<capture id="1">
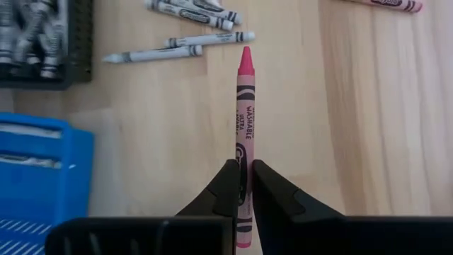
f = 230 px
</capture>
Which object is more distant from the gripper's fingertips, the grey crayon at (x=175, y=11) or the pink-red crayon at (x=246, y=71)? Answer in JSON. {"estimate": "grey crayon"}
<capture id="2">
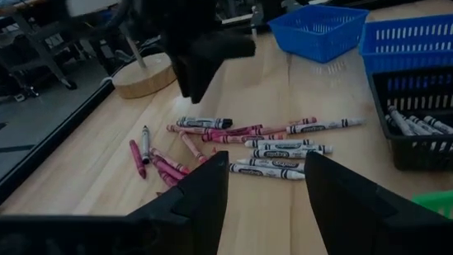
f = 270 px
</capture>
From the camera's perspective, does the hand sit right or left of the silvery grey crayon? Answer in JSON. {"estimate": "left"}
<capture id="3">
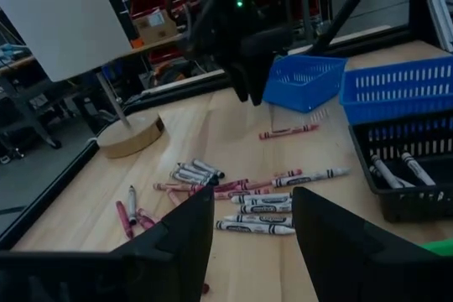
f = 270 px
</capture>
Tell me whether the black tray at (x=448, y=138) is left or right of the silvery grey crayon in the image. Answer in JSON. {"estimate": "right"}
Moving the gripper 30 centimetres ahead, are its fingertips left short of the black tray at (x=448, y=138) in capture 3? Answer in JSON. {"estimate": false}
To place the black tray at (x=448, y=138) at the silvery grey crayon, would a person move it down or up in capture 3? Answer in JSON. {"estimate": "down"}
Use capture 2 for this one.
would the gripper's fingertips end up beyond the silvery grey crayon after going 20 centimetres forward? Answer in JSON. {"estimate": true}
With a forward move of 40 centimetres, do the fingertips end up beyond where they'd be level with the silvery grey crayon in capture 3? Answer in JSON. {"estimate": true}
